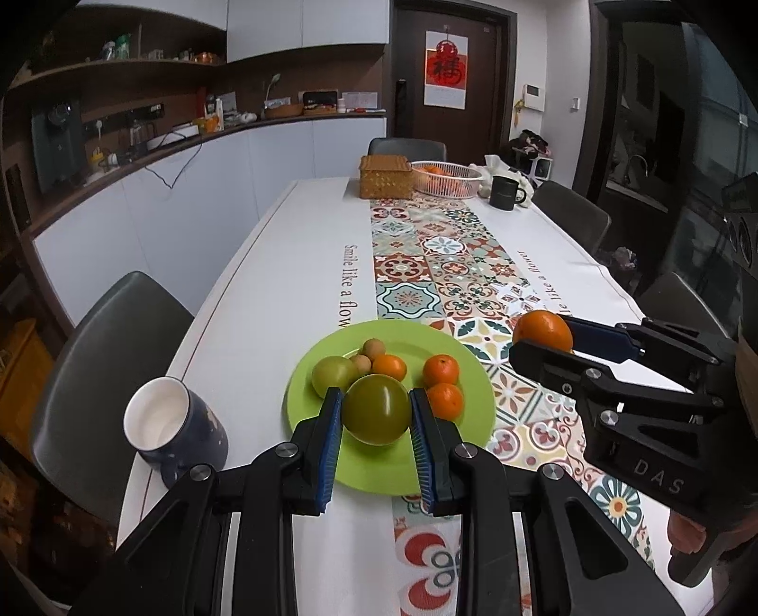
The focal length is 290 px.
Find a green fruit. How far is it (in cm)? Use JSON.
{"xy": [374, 405], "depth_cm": 10.3}
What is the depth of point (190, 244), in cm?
105.2
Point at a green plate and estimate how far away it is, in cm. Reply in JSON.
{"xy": [364, 467], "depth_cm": 23.9}
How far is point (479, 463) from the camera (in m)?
0.071
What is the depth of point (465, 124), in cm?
185.5
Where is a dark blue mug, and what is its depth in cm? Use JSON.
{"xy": [169, 424], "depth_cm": 20.9}
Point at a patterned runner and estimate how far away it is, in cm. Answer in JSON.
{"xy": [443, 272], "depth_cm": 50.5}
